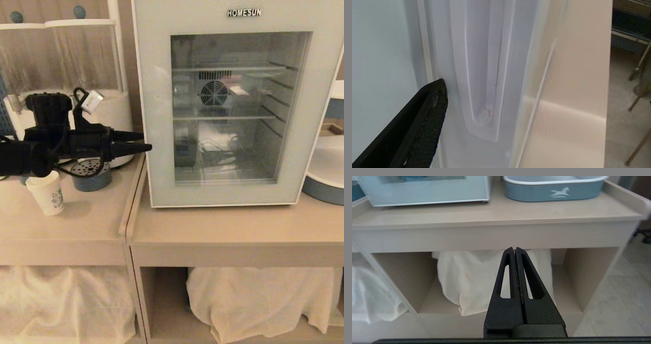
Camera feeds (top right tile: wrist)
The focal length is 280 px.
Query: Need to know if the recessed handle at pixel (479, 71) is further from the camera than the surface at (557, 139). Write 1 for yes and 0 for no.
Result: 0
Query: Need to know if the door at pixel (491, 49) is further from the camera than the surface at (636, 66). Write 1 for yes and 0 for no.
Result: 0
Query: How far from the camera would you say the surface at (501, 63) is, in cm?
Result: around 10.8 centimetres
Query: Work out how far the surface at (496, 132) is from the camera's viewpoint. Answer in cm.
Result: around 13.3 centimetres
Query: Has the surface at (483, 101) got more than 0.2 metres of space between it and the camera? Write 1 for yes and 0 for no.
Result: 0
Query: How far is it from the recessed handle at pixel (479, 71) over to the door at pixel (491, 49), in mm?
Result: around 12 millimetres
